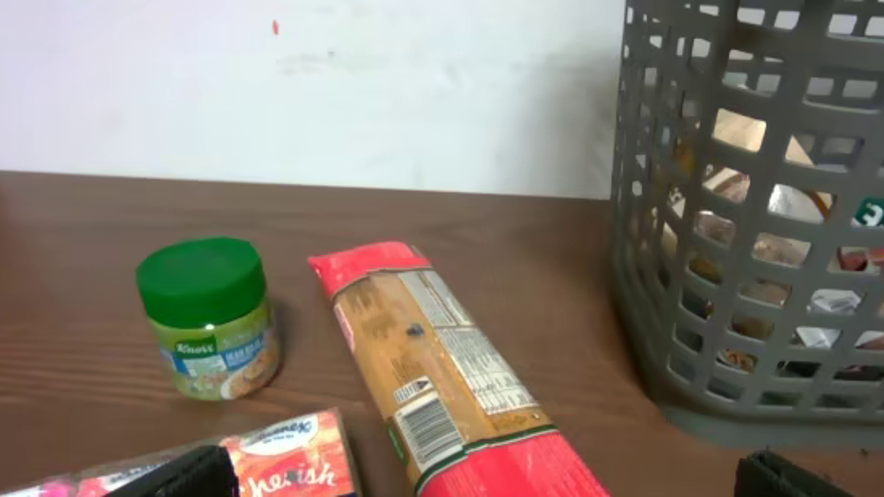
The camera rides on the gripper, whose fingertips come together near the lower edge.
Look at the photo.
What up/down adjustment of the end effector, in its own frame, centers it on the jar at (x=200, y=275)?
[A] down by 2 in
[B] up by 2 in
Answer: A
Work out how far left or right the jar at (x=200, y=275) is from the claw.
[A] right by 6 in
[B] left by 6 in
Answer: B
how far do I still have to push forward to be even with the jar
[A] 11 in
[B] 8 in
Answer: B
